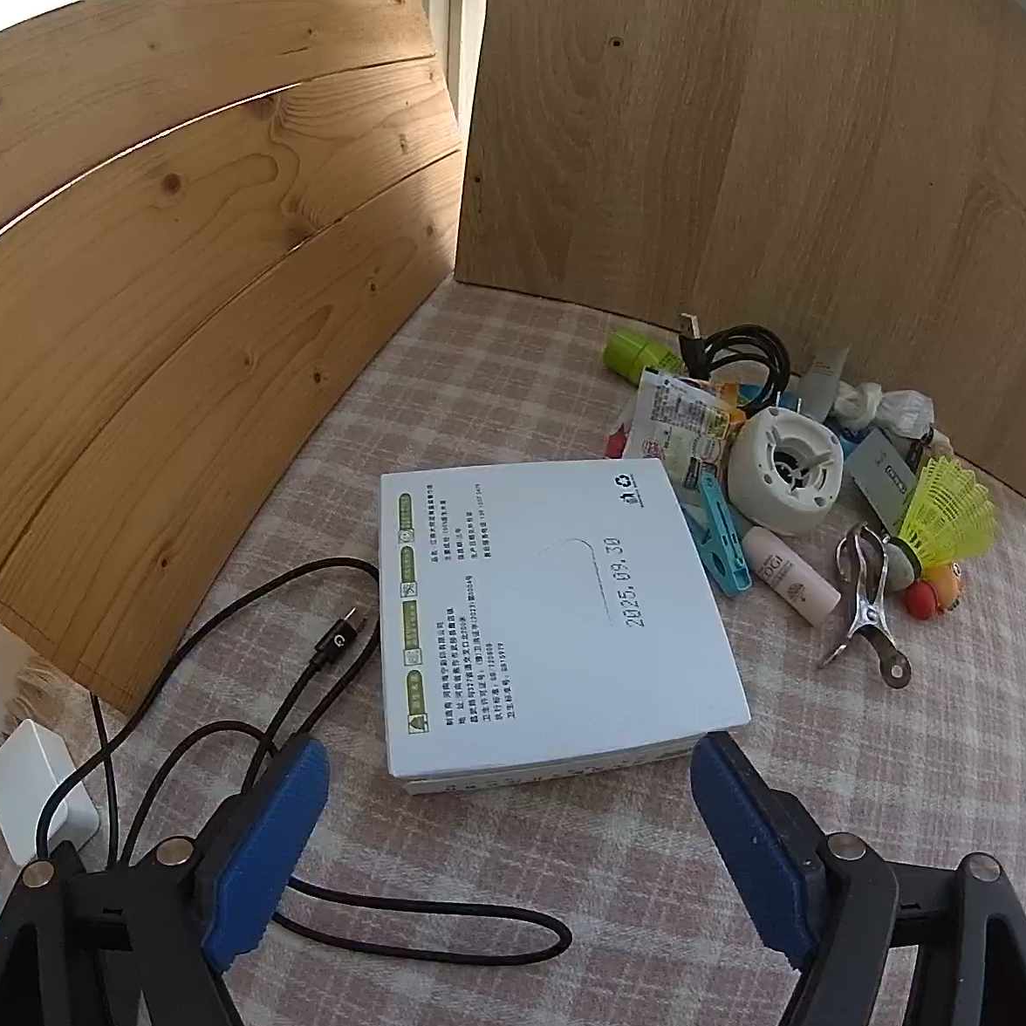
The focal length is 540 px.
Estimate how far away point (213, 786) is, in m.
0.151
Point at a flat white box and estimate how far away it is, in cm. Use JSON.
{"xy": [554, 611], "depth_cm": 15.4}
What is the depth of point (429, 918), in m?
0.136
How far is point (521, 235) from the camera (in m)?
0.302
